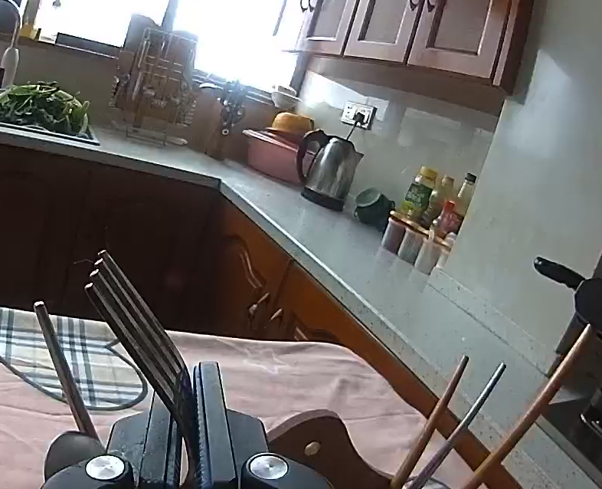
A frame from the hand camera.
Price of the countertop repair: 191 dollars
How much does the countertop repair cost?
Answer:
The countertop repair costs 191 dollars.
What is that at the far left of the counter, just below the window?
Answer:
A pile of leafy green vegetables
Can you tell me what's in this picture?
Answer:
A gripper holding a fork is seen over a pink cloth in a kitchen with wooden cabinets and a long counter holding a kettle, bottles and leafy greens.
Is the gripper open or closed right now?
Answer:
Closed, around a fork
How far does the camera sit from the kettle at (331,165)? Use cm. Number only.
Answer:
150.5
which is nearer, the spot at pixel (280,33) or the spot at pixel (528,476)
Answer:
spot at pixel (528,476)
